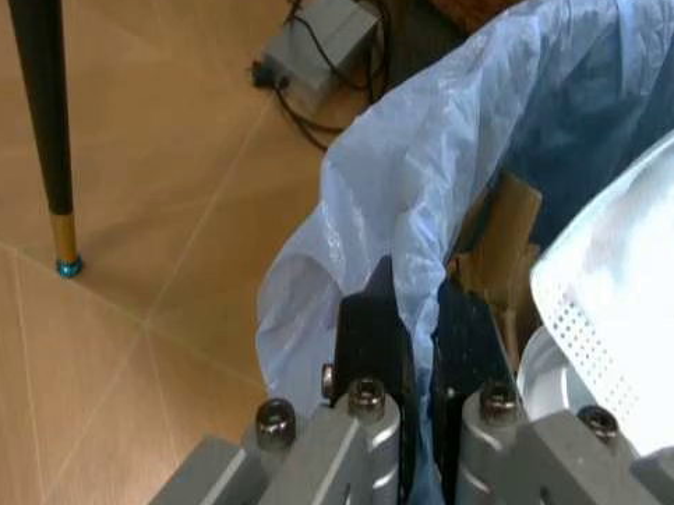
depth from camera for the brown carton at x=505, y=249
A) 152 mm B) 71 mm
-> A
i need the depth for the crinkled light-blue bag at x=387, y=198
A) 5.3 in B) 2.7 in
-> A
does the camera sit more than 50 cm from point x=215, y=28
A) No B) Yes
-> B
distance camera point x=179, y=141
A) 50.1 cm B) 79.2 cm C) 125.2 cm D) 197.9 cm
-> B
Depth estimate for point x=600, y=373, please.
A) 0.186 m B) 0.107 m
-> B
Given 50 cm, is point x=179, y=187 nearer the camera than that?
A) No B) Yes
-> A
